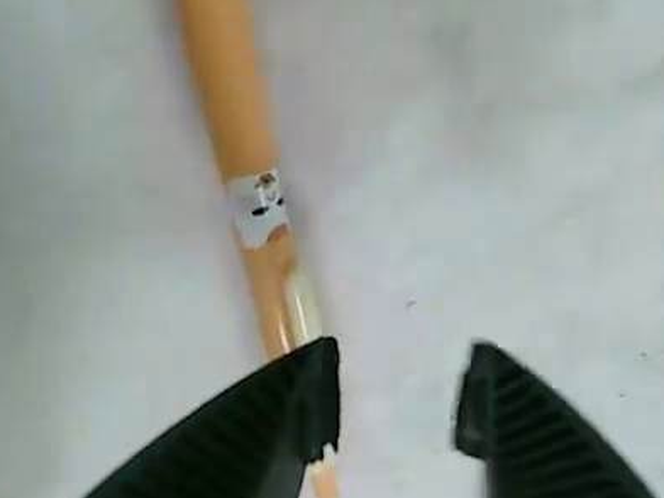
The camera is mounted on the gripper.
Distance of the surface at (629, 177) from the lens?
A) 0.276 metres
B) 0.152 metres
Answer:
B
Estimate the true distance between the orange pencil @ (219, 55) and the surface at (595, 353).
A) 0.046 metres
B) 0.021 metres
C) 0.100 metres
Answer:
C
depth from camera for the orange pencil @ (219, 55)
A) 0.271 metres
B) 0.138 metres
C) 0.036 metres
D) 0.071 metres
Answer:
B
Out of the surface at (536, 451) and the surface at (224, 195), which one is the farther away?
A) the surface at (536, 451)
B) the surface at (224, 195)
Answer:
B
Depth reading at the surface at (141, 405)?
A) 0.265 metres
B) 0.162 metres
Answer:
B
How far off is the surface at (122, 356) from whoever took this picture?
A) 0.078 metres
B) 0.157 metres
Answer:
B
